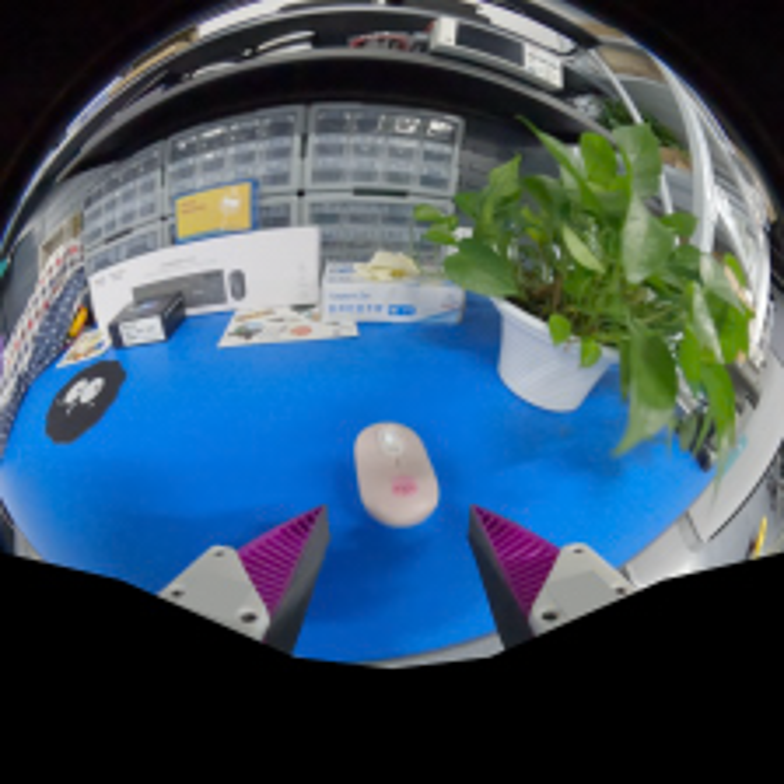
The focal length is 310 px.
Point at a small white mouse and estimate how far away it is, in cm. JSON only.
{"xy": [397, 484], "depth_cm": 20.7}
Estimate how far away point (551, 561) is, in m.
0.088
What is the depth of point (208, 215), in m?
0.373
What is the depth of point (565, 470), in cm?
26.6
